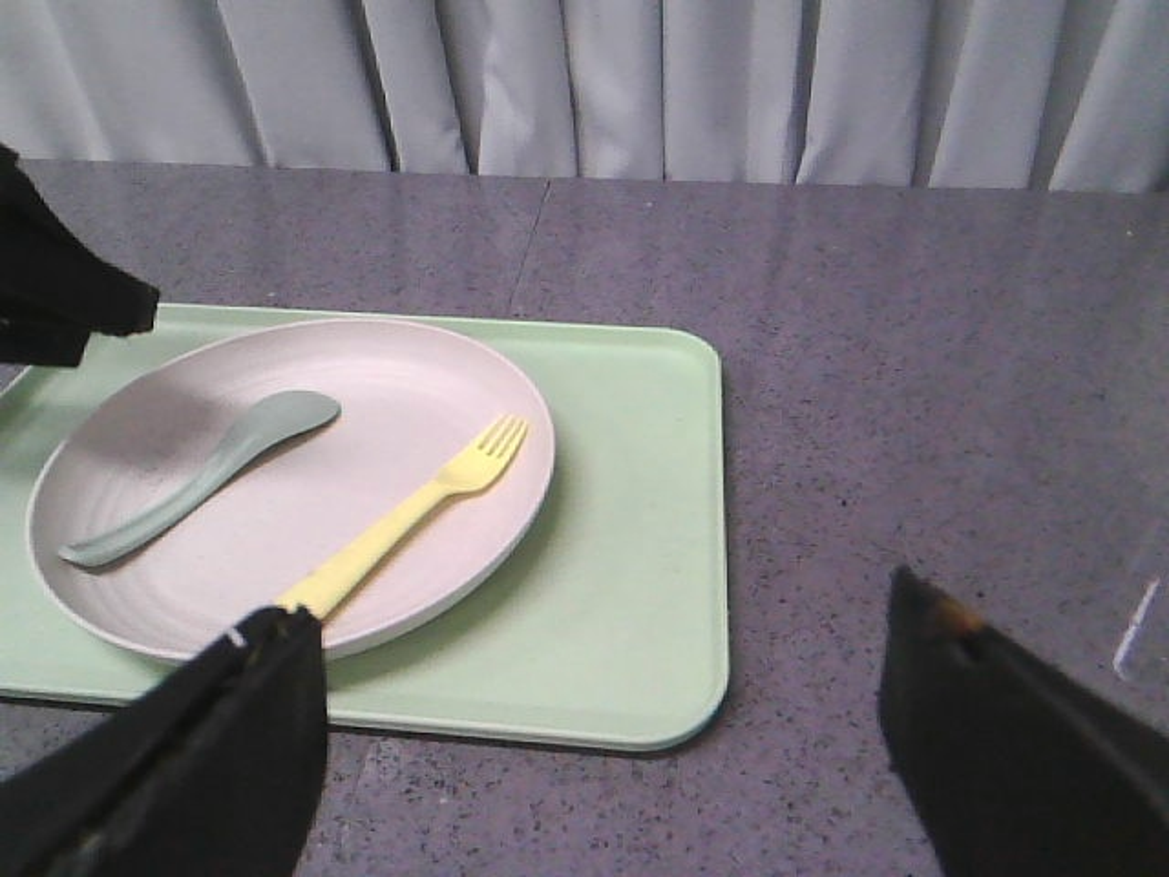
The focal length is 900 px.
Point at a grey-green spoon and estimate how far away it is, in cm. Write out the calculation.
Location: (282, 415)
Endpoints: (69, 560), (320, 394)
Size in the image = sqrt((320 - 69)**2 + (560 - 394)**2) = 301 px
Actual size ~ 13.8 cm
Distance from the camera = focal length * actual size / size in the image = 900 * 13.8 / 301 = 41.3 cm
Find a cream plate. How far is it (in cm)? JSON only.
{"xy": [415, 388], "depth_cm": 47.8}
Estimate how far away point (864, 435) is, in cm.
46.1
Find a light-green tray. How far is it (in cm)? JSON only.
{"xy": [590, 644], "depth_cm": 35.7}
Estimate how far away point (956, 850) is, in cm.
9.6
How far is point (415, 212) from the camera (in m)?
0.672
